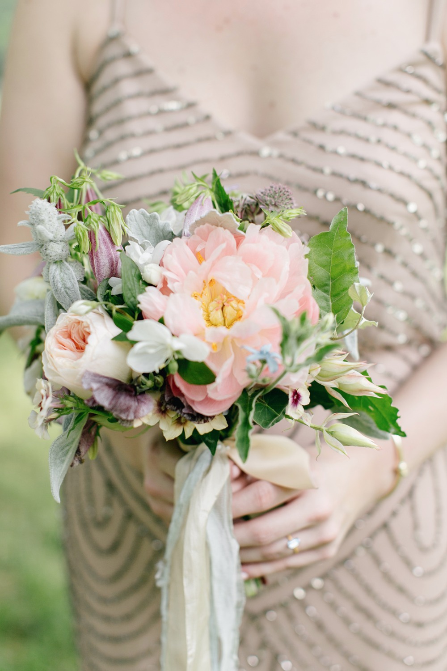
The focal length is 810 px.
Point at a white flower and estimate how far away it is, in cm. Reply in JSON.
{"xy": [161, 347], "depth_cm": 50.0}
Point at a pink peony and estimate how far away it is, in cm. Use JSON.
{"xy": [230, 302], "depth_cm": 51.9}
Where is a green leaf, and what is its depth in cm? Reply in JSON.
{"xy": [334, 268], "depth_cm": 55.5}
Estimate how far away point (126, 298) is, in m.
0.531
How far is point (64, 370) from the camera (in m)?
0.520
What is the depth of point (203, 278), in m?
0.525
